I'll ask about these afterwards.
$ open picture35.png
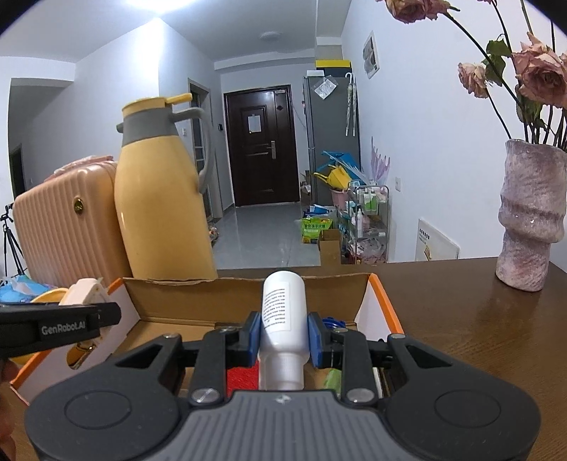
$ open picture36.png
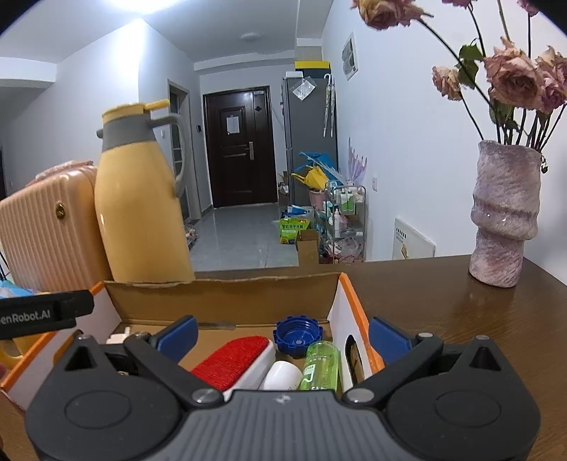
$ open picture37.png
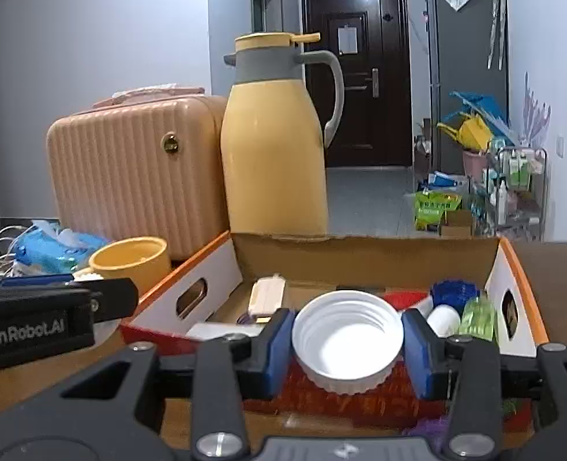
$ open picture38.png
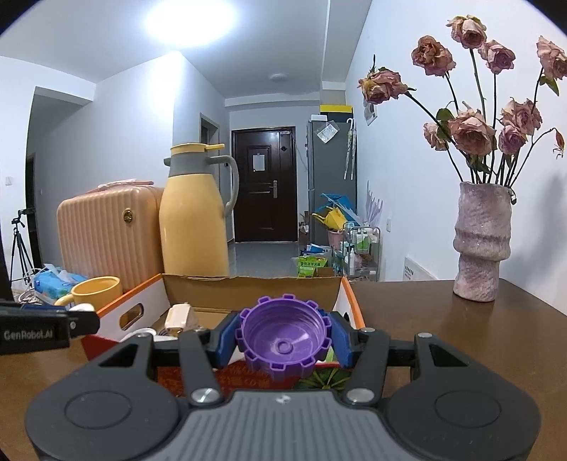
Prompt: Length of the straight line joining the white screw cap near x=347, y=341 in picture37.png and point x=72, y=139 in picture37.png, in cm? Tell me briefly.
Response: 60.4 cm

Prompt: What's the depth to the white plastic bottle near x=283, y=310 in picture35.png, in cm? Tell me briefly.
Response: Maybe 13.5 cm.

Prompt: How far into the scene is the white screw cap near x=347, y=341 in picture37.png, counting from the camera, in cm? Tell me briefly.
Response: 13.6 cm from the camera.

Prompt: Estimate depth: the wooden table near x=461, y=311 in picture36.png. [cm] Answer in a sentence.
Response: Its depth is about 30.7 cm.

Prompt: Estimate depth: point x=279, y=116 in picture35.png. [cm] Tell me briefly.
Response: Close to 400.7 cm.

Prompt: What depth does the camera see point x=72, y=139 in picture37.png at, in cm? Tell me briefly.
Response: Roughly 59.7 cm.

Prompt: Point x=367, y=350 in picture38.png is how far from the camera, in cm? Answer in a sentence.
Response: I'd estimate 8.3 cm.

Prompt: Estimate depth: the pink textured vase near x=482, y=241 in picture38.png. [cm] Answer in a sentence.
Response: That's 40.2 cm.

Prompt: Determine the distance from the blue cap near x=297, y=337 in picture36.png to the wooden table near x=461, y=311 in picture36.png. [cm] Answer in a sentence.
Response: I get 23.8 cm.

